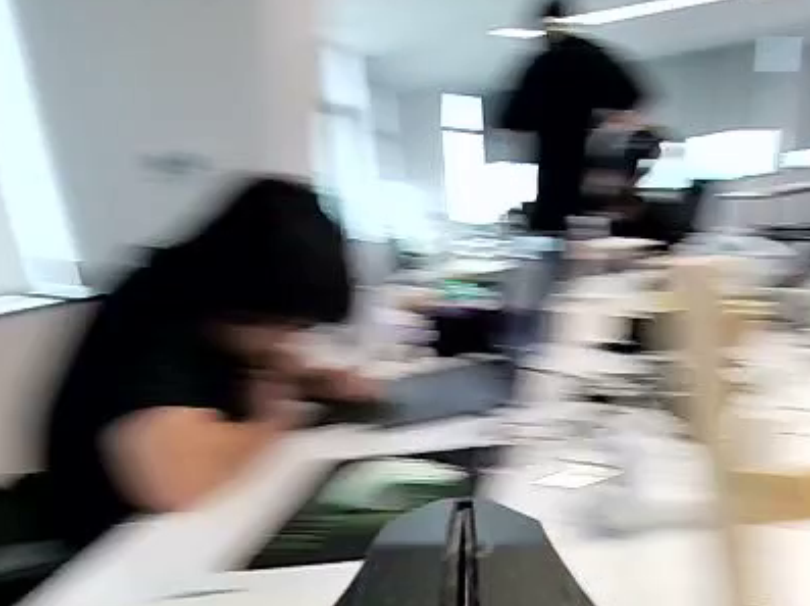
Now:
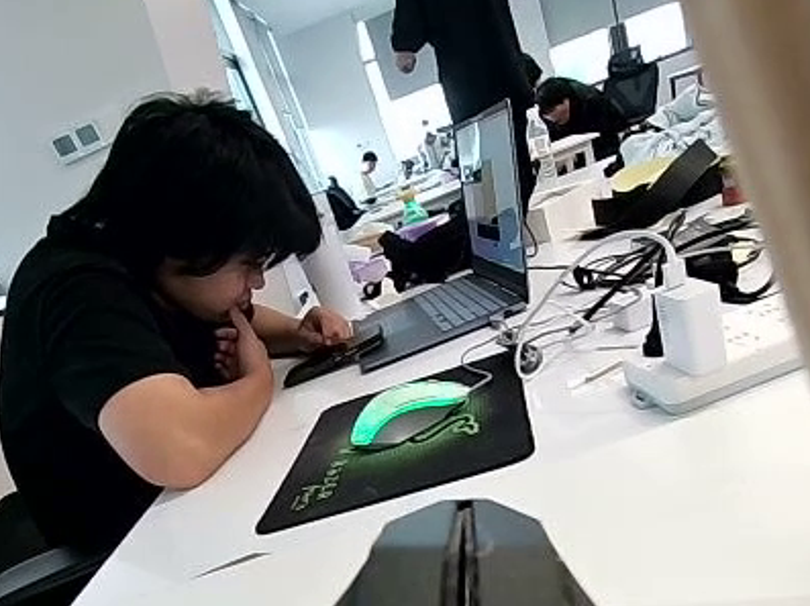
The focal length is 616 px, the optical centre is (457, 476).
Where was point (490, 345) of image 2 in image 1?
[495, 435]
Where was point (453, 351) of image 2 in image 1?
[462, 432]
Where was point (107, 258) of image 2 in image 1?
[172, 293]
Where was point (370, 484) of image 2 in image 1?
[354, 544]
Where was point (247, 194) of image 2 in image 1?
[306, 263]
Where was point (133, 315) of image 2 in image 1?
[182, 347]
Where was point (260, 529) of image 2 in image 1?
[246, 564]
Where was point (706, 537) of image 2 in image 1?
out of view
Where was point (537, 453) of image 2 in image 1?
hidden
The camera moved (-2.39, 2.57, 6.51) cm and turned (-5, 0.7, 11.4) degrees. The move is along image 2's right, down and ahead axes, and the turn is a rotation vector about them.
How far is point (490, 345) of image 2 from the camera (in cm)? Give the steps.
Match in image 1: (495, 435)
Lens distortion: small
With the camera's turn undone = (495, 435) rotated by (5, -0.7, -11.4) degrees = (474, 375)
Disparity in y = 375 - 345 = 30 px
Pixels from centre = 375 - 476 = -101 px
Depth = (focal length * move down - pixels from centre * move ahead) / disparity = (616 * 2.57 - (-101) * 6.51) / 30 = (1583.12 - (-657.51)) / 30 = 2240.63 / 30 = 74.7 cm
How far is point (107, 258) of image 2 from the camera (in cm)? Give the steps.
Match in image 1: (172, 293)
Lens distortion: small
With the camera's turn undone = (172, 293) rotated by (5, -0.7, -11.4) degrees = (118, 295)
Disparity in y = 295 - 258 = 37 px
Pixels from centre = 295 - 476 = -181 px
Depth = (focal length * move down - pixels from centre * move ahead) / disparity = (616 * 2.57 - (-181) * 6.51) / 37 = (1583.12 - (-1178.31)) / 37 = 2761.43 / 37 = 74.6 cm
